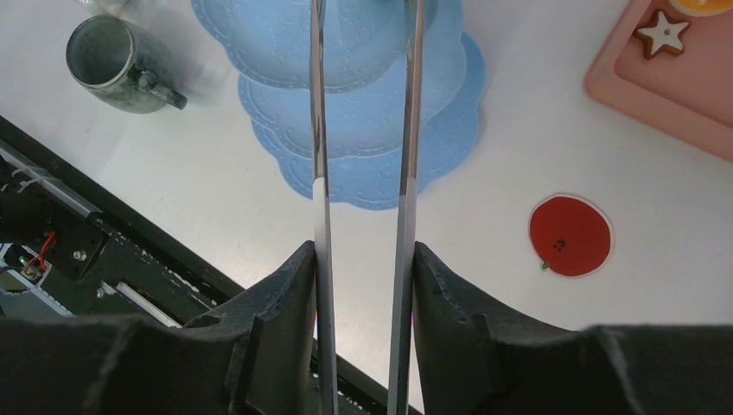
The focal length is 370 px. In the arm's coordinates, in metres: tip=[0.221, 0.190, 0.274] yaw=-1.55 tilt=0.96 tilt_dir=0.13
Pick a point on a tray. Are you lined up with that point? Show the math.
Tray: pixel (670, 90)
Going straight down, the gripper lands at: (404, 237)
Gap right in the image ≈ 0.270 m
Gap up in the image ≈ 0.149 m
Image right, in the arm's axes = (cos(yaw), sin(yaw)) = (cos(-1.55), sin(-1.55)) = (0.021, -1.000)
Image up, in the arm's axes = (-sin(yaw), cos(yaw)) = (1.000, 0.021)
Move = gap right · image right + gap up · image up = 0.270 · (0.021, -1.000) + 0.149 · (1.000, 0.021) = (0.155, -0.267) m
Goal = tip + move = (0.221, 0.190) + (0.155, -0.267) = (0.376, -0.077) m
Length of the move = √(0.155² + (-0.267)²) = 0.309 m
Lined up (within 0.02 m)? 0.309 ≥ 0.02, so no
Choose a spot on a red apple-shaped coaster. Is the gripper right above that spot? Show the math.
Red apple-shaped coaster: pixel (571, 237)
Going straight down, the gripper lands at: (404, 237)
Gap right in the image ≈ 0.176 m
Gap up in the image ≈ 0.000 m
Image right, in the arm's axes = (cos(yaw), sin(yaw)) = (cos(-1.55), sin(-1.55)) = (0.021, -1.000)
Image up, in the arm's axes = (-sin(yaw), cos(yaw)) = (1.000, 0.021)
Move = gap right · image right + gap up · image up = 0.176 · (0.021, -1.000) + 0.000 · (1.000, 0.021) = (0.004, -0.176) m
Goal = tip + move = (0.221, 0.190) + (0.004, -0.176) = (0.225, 0.014) m
Length of the move = √(0.004² + (-0.176)²) = 0.176 m
Lined up (within 0.02 m)? 0.176 ≥ 0.02, so no
